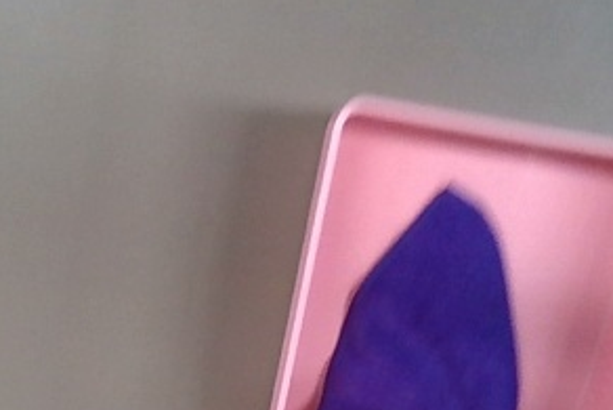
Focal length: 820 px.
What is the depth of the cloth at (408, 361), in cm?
57.4
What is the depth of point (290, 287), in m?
0.570
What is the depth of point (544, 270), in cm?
55.6
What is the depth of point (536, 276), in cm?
55.7
